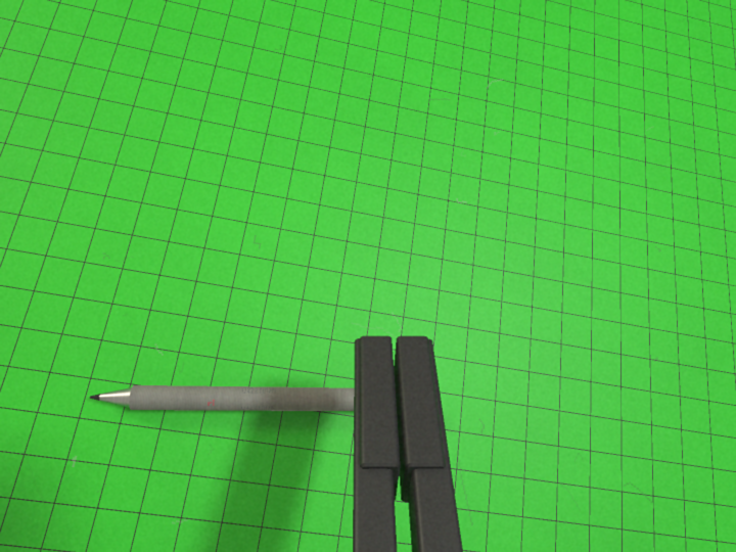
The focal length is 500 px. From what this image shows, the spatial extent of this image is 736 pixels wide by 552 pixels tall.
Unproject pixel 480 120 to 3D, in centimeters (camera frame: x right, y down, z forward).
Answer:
(5.1, -7.0, 22.7)

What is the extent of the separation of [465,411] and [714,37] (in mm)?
240

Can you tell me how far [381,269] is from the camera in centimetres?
20.1

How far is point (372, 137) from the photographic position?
21.6cm

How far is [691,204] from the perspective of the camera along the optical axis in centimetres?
23.4

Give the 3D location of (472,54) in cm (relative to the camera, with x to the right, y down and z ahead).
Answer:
(4.9, -10.4, 23.6)

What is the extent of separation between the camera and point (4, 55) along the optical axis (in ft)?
0.649

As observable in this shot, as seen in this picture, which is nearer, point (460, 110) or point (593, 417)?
point (593, 417)

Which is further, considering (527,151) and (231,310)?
(527,151)

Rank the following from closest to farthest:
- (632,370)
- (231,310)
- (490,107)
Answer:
1. (231,310)
2. (632,370)
3. (490,107)

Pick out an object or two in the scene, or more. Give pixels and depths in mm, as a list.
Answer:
- pen [231, 398]: 171 mm

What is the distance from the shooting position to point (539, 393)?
0.650 feet

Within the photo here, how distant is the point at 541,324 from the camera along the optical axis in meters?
0.206

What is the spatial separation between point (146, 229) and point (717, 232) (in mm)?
248

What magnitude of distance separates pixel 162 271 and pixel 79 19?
11.4 cm

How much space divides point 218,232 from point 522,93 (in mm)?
152

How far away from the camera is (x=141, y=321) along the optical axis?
7.10 inches

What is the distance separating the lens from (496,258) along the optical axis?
21.0 centimetres
